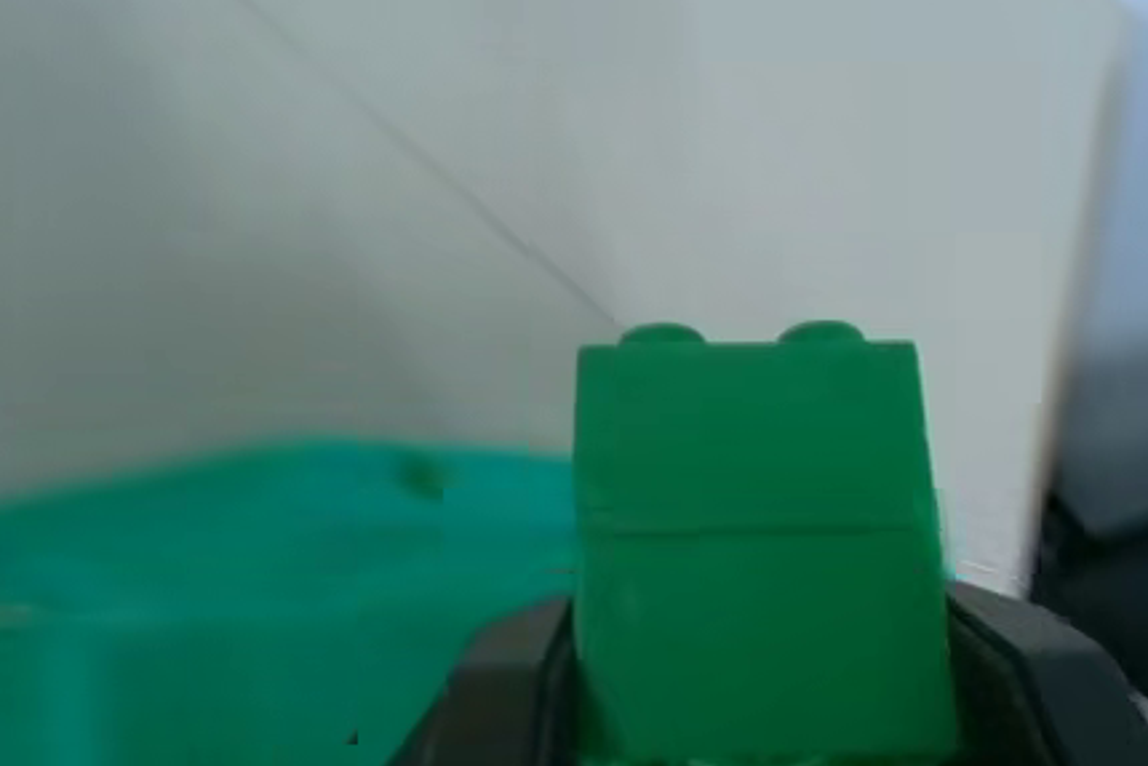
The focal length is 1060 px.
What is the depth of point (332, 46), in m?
0.267
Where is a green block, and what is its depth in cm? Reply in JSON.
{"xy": [756, 503], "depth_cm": 8.9}
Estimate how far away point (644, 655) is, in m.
0.085
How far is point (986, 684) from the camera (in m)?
0.078
